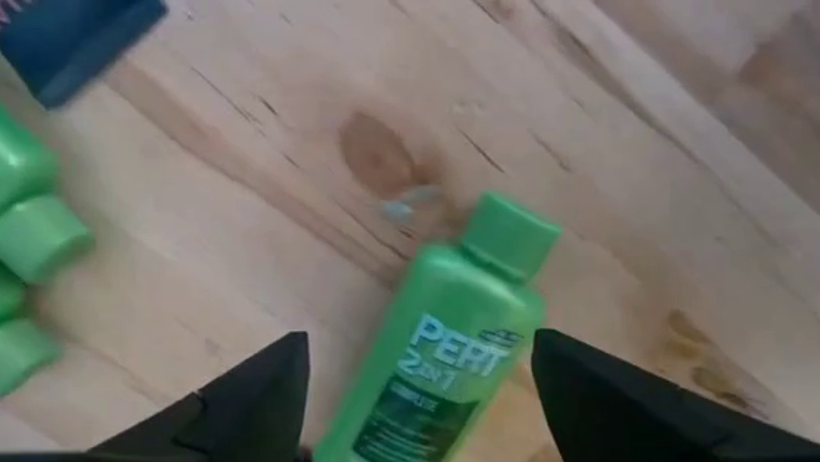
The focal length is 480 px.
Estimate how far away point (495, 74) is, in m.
0.128
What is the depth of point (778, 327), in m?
0.144
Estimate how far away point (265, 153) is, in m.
0.138
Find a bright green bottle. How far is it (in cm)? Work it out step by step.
Position in the image: (465, 321)
Endpoints: (384, 326), (497, 385)
Span in the image = sqrt((497 - 384)^2 + (385 - 326)^2) = 127 px
Physical span ≈ 3.4 cm
Distance = focal length * physical span / span in the image = 480 * 3.4 / 127 = 12.9 cm
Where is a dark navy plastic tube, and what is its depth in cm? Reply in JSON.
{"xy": [59, 37], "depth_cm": 12.5}
